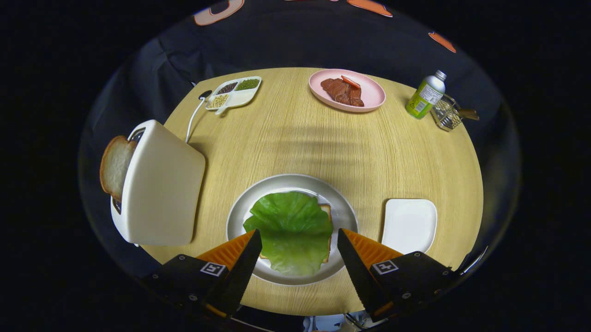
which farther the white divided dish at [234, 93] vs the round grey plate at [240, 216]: white divided dish
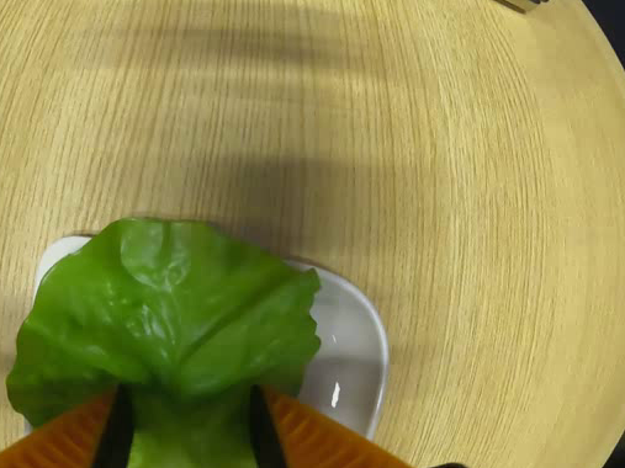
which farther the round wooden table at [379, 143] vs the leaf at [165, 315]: round wooden table
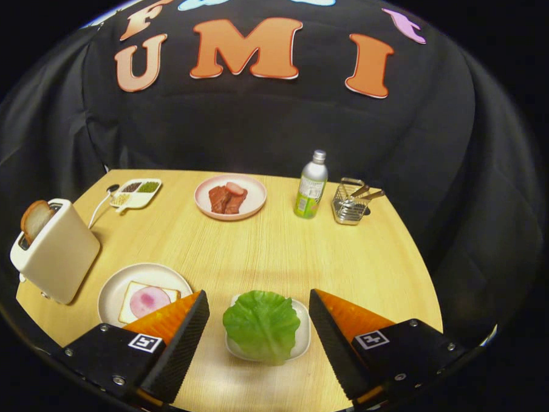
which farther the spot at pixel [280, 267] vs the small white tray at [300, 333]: spot at pixel [280, 267]
